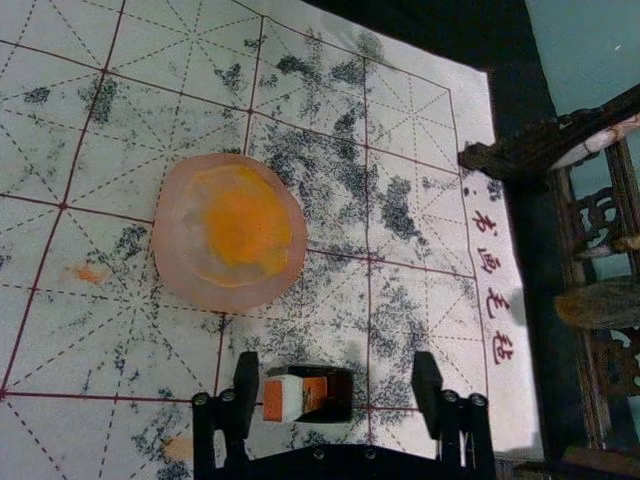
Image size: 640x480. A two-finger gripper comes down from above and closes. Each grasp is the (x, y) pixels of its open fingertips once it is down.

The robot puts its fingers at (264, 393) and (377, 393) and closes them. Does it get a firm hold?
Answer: No

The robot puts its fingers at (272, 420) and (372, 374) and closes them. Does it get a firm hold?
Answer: No

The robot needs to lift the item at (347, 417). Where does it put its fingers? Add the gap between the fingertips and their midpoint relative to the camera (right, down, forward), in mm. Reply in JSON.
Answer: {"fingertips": [[315, 456], [329, 338]], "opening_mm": 60, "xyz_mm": [3, 83, 212]}

